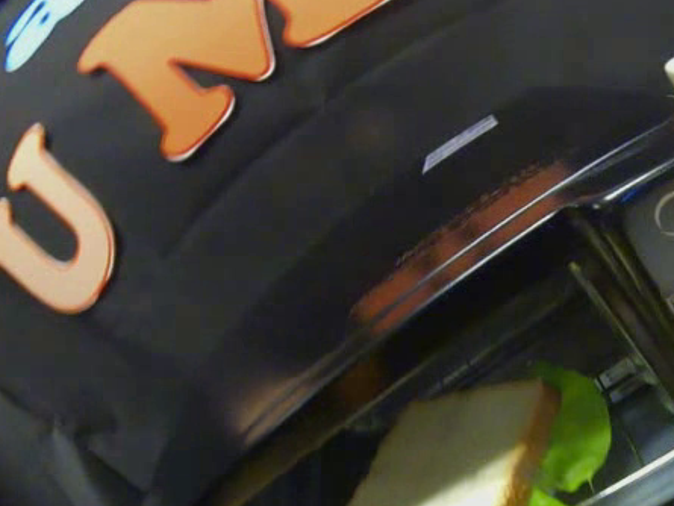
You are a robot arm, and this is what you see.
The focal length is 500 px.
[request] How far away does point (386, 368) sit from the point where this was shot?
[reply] 111 mm
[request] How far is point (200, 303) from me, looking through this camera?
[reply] 714 mm
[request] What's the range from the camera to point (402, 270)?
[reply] 138 mm
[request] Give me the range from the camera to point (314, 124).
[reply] 576 mm
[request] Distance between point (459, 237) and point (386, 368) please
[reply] 43 mm
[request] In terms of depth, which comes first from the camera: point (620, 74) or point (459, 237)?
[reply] Point (459, 237)
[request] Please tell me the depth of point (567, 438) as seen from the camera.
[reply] 156 mm
